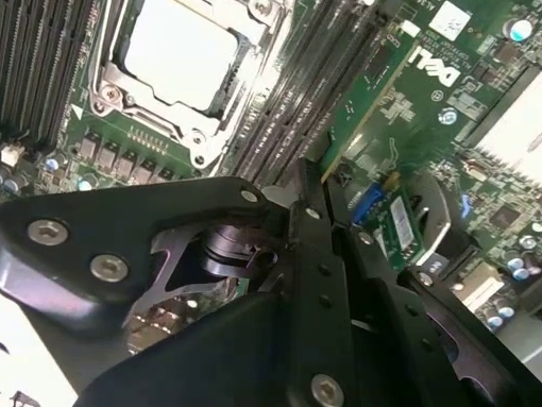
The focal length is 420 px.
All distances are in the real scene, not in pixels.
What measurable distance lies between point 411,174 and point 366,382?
0.151 m

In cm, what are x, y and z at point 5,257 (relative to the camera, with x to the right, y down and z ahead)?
(-4.3, 0.9, 6.9)

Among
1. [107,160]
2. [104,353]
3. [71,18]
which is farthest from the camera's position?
[107,160]

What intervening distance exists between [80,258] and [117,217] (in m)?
0.015

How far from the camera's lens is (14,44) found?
202 mm

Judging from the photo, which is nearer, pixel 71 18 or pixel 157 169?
pixel 71 18

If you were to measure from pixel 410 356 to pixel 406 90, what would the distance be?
143 millimetres

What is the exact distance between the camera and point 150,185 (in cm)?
10.2

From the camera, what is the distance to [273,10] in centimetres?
17.8

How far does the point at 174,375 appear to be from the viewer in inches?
2.54

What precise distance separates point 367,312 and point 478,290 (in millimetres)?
156

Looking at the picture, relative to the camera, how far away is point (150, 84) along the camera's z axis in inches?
7.83

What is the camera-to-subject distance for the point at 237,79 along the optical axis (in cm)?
19.4

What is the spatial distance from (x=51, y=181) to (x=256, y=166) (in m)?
0.120

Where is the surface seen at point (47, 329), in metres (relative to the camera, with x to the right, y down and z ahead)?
(-0.037, 0.021, 0.070)

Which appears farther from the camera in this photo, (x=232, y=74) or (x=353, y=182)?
(x=353, y=182)

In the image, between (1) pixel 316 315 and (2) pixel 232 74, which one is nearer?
(1) pixel 316 315

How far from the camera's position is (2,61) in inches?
8.06

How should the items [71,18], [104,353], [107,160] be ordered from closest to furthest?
[104,353] → [71,18] → [107,160]

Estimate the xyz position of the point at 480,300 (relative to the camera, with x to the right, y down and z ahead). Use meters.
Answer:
(0.116, 0.054, 0.228)

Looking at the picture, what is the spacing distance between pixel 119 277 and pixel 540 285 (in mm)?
228

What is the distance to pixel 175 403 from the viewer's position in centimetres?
6.1

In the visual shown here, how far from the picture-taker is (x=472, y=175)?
20.8 cm
